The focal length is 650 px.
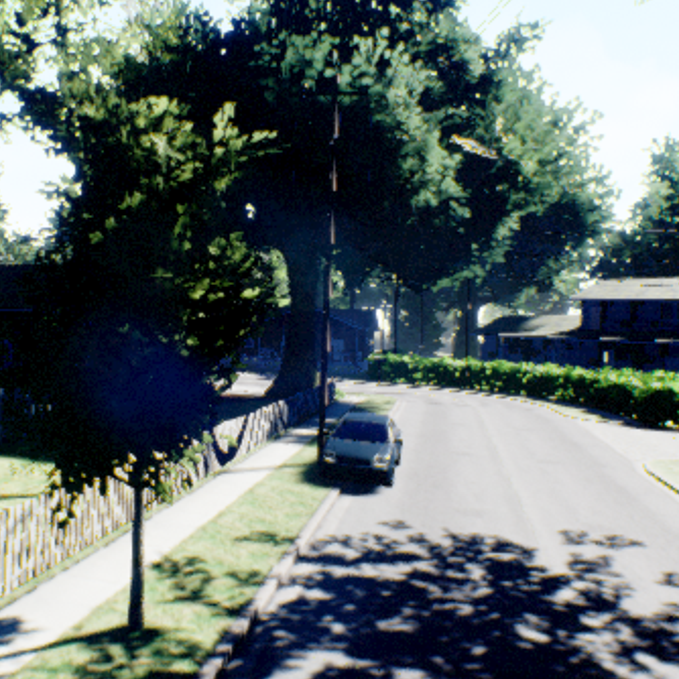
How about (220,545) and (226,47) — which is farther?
(226,47)

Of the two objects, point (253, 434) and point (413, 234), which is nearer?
point (253, 434)

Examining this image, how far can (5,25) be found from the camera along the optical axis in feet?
78.1

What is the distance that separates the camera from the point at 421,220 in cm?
3323

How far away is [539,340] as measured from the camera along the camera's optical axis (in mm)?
66826

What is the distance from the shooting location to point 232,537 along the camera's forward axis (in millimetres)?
12429

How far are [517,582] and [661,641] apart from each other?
2.28 metres

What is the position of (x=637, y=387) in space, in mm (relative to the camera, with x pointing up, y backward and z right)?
(-2388, -37897, 15483)

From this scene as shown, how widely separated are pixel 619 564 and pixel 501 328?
5821 cm

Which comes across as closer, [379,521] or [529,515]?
[379,521]

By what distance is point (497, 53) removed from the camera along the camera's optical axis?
141 feet

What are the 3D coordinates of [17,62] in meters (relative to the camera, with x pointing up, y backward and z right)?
(10.33, -22.06, -11.97)

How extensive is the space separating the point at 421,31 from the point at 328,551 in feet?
110

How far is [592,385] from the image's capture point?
144 feet

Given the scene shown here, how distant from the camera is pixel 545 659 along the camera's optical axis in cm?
913

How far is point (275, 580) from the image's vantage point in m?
10.6

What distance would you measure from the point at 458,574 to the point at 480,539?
2274mm

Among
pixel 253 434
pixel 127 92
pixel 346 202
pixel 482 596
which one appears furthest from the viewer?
pixel 346 202

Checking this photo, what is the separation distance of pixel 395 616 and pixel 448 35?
113 ft

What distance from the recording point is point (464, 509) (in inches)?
646

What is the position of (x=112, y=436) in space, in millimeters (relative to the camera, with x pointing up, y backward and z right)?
(-1122, -7369, -2678)

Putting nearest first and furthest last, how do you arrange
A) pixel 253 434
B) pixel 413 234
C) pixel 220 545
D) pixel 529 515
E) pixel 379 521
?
1. pixel 220 545
2. pixel 379 521
3. pixel 529 515
4. pixel 253 434
5. pixel 413 234

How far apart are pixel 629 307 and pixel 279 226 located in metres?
38.9
